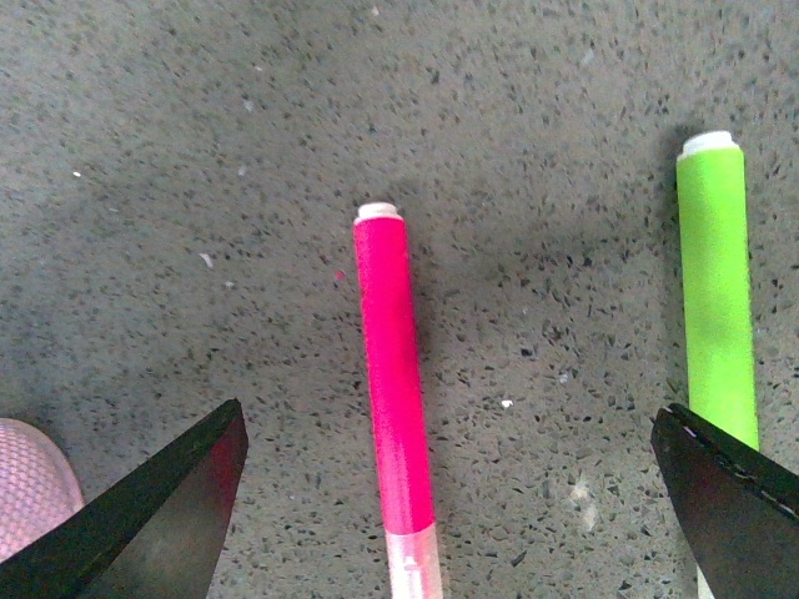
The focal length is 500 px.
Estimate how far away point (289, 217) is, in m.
0.168
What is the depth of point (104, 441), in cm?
18.3
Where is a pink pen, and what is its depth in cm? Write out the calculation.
Location: (381, 240)
Opposite edges: (373, 404), (421, 399)
Size in the image = √((421 − 373)² + (404 − 399)²) = 48 px
Actual size ≈ 1.4 cm
Depth = focal length × actual size / size in the image = 500 × 1.4 / 48 = 14.6 cm
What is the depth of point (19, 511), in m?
0.164
